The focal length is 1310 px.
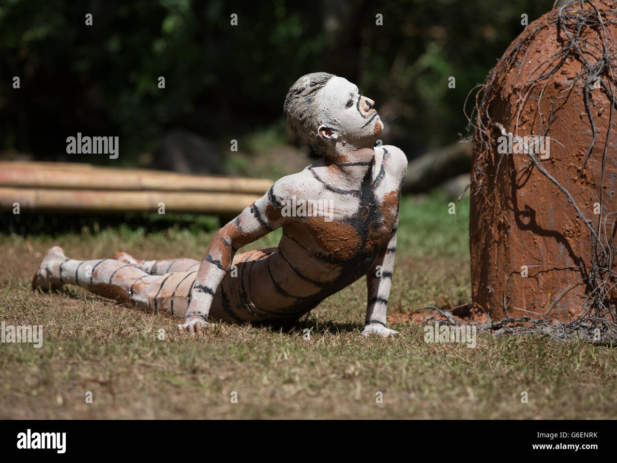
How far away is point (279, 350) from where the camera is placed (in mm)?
6449

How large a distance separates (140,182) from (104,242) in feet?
2.91

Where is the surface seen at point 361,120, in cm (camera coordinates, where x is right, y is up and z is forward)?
(27, 56, 661)

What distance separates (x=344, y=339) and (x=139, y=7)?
17.1m

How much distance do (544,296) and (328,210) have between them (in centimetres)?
183

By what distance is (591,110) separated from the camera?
7627 mm

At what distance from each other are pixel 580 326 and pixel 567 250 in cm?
49

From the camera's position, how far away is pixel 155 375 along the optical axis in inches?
220

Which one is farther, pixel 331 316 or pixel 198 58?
pixel 198 58

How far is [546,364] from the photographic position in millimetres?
6446

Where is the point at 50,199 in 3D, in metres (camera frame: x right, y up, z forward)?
(-2.66, 0.33, 13.51)

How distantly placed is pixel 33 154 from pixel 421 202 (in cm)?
871

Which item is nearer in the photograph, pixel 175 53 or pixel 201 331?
pixel 201 331

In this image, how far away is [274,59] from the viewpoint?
28.2 m

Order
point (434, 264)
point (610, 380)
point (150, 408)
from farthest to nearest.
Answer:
point (434, 264) → point (610, 380) → point (150, 408)

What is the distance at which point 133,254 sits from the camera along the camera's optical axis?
13022 millimetres

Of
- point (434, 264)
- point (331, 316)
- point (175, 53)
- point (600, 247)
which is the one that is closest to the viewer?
point (600, 247)

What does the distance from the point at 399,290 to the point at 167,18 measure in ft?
41.3

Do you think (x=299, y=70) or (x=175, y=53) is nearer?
(x=175, y=53)

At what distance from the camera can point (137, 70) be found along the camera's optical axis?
2504 cm

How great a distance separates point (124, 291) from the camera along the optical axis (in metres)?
8.44

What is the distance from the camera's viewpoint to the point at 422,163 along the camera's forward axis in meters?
22.5

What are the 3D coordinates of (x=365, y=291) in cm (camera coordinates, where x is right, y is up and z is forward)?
(47, -49, 1075)
